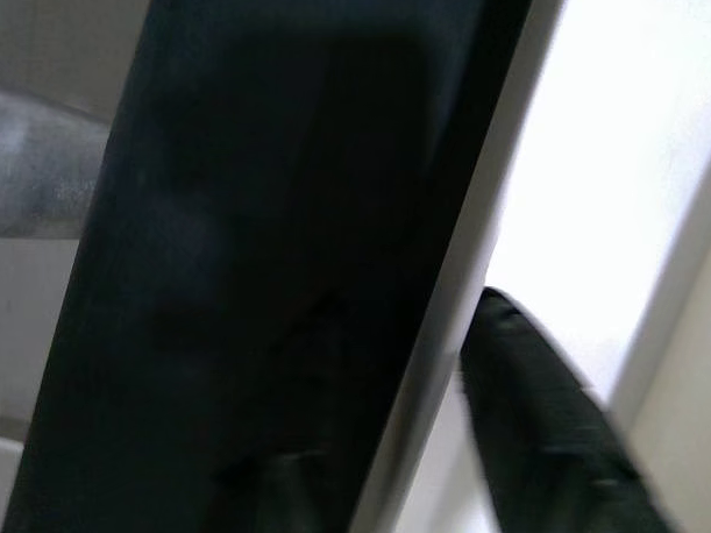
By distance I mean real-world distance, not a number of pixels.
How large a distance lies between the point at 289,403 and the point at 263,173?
57mm

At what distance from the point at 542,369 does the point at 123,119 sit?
0.102 meters

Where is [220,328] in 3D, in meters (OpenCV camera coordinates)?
(-0.031, 0.014, 0.109)

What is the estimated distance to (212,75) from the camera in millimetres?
103

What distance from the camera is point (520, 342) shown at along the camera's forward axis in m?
0.078

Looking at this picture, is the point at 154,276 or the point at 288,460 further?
the point at 154,276

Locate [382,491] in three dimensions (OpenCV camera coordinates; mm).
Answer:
(5, 43, 90)

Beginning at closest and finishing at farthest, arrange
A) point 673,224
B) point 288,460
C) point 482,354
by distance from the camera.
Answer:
point 288,460, point 482,354, point 673,224

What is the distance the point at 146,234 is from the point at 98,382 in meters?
0.038

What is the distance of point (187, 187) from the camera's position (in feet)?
0.350

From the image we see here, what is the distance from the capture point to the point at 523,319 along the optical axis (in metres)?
0.087

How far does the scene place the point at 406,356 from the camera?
94 mm

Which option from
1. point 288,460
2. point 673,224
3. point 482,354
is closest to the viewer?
point 288,460

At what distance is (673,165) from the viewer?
0.127m

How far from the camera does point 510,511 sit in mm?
71

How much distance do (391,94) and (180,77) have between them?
4.7cm

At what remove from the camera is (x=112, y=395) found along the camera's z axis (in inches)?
4.48

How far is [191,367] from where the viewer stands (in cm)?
11.1

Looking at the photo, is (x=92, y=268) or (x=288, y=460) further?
(x=92, y=268)

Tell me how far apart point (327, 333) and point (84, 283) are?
66mm

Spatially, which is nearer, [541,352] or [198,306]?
[541,352]

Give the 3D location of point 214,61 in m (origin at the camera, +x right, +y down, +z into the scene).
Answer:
(-0.031, -0.045, 0.103)

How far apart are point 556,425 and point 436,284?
0.037 m
